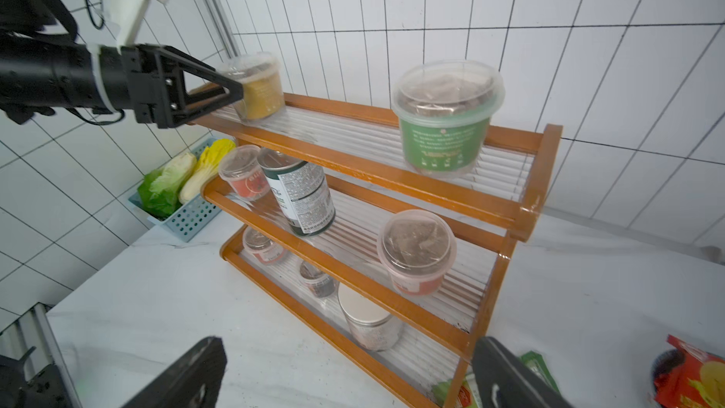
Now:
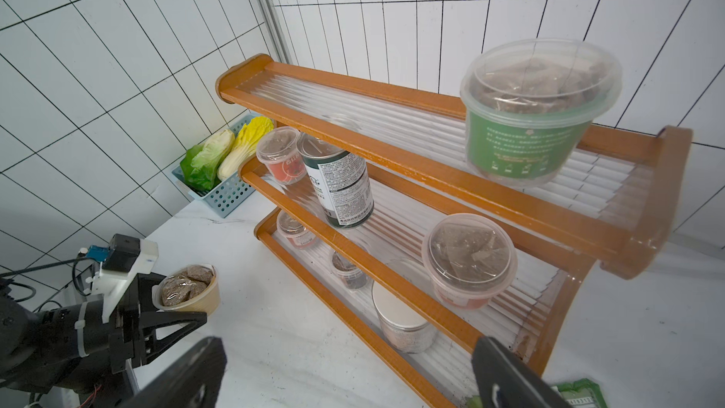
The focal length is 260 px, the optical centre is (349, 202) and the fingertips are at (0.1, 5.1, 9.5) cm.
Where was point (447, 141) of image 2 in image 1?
[391, 146]
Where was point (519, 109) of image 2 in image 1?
[432, 113]
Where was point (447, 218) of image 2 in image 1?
[397, 216]
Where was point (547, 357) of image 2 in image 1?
[486, 324]
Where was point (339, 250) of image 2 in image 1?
[305, 257]
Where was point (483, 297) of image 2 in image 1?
[432, 279]
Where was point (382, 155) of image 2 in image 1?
[334, 161]
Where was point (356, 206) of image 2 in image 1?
[318, 214]
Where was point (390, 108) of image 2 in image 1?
[342, 121]
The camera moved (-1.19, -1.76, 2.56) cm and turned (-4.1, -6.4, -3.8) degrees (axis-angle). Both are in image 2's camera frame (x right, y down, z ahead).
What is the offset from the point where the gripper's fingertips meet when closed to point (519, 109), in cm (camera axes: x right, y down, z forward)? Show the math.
Same point in image 1: (432, 113)
Lens distortion: small
Without the rotation = (432, 113) rotated by (4.1, 6.4, 3.8) degrees = (475, 94)
Parallax in x = 475 - 519 = -44 px
Pixels from centre = 475 - 349 = 126 px
Depth = (focal length * move right - pixels from centre * move ahead) / parallax = (260 * (-1.19) - 126 * 2.56) / (-44) = (-309.4 - 322.56) / (-44) = -631.96 / (-44) = 14.4 cm
Right of the camera ≈ 9.4 cm
Down from the camera ≈ -4.8 cm
From the fingertips = (right, down, depth) - fingertips = (9.4, -4.8, 14.4) - (0.1, 5.1, 9.5) = (9.3, -9.9, 4.9) cm
Between the fingers? no
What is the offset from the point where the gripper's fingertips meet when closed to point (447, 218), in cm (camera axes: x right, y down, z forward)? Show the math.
Same point in image 1: (397, 216)
Lens distortion: small
Without the rotation = (397, 216) rotated by (4.1, 6.4, 3.8) degrees = (427, 202)
Parallax in x = 427 - 447 = -20 px
Pixels from centre = 427 - 349 = 78 px
Depth = (focal length * move right - pixels from centre * move ahead) / parallax = (260 * (-1.19) - 78 * 2.56) / (-20) = (-309.4 - 199.68) / (-20) = -509.08 / (-20) = 25.5 cm
Right of the camera = (x - centre x) * depth / focal length = (447 - 349) * 25.5 / 260 = 9.6 cm
Down from the camera = (y - centre y) * depth / focal length = (218 - 202) * 25.5 / 260 = 1.6 cm
From the fingertips = (right, down, depth) - fingertips = (9.6, 1.6, 25.5) - (0.1, 5.1, 9.5) = (9.5, -3.5, 16.0) cm
Between the fingers? no
